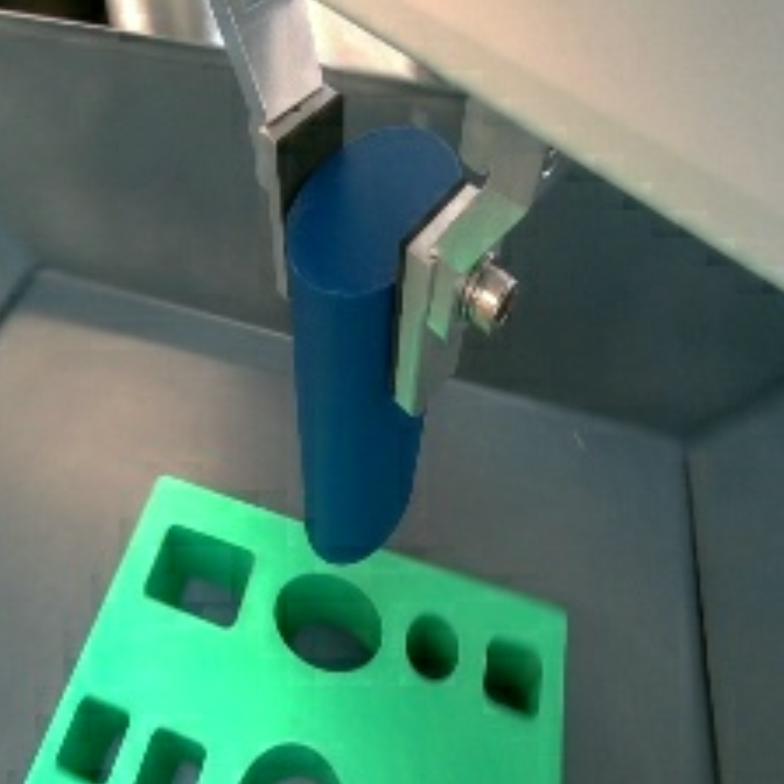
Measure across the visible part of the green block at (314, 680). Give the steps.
Actual span ≈ 23.6 cm
Edges: (71, 680), (561, 680)
Span in pixels = 561 - 71 = 490 px
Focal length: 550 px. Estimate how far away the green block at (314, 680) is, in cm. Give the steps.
Distance from the camera = focal length * actual span / span in pixels = 550 * 23.6 / 490 = 26.5 cm
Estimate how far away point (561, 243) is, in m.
0.344
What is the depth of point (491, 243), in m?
0.109
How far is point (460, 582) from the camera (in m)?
0.284
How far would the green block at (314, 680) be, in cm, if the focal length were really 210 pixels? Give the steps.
Distance from the camera = focal length * actual span / span in pixels = 210 * 23.6 / 490 = 10.1 cm
